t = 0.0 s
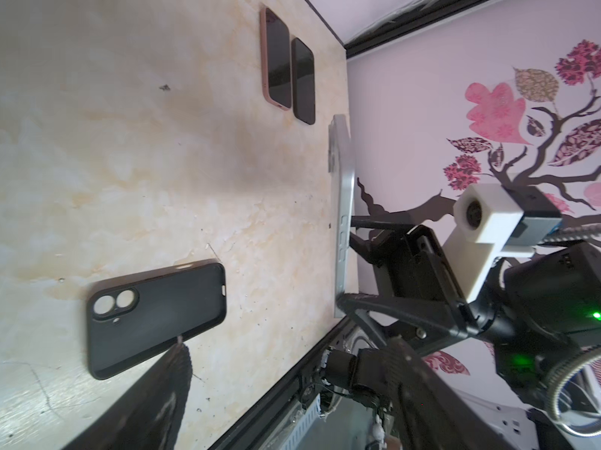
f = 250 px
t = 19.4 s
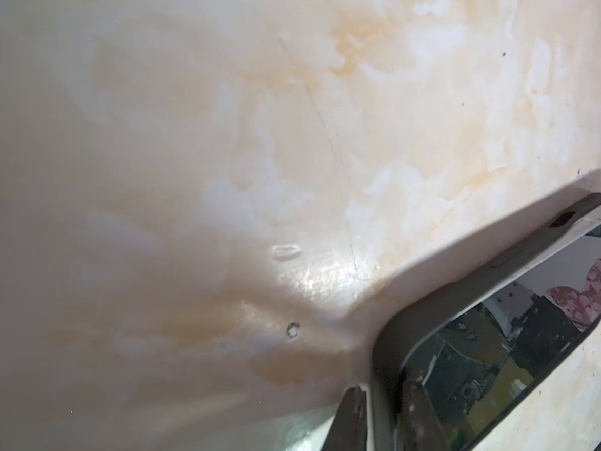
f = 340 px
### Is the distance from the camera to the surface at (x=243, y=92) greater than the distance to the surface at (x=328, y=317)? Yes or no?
no

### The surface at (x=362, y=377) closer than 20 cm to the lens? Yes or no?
yes

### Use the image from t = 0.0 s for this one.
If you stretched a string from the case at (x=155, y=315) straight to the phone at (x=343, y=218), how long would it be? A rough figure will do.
roughly 23 cm

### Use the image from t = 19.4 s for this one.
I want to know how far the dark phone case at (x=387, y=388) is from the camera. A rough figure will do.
roughly 9 cm

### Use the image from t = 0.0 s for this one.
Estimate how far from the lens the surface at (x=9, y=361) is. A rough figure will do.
roughly 17 cm

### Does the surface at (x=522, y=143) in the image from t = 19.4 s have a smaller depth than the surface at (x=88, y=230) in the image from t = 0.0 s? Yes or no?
yes

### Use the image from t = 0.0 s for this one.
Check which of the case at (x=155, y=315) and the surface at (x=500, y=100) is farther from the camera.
the surface at (x=500, y=100)

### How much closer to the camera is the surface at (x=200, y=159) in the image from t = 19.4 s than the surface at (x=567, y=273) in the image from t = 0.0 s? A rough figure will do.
14 cm

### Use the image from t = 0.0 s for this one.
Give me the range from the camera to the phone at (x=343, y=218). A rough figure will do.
roughly 15 cm

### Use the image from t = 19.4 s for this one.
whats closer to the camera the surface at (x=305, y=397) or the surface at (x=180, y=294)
the surface at (x=180, y=294)

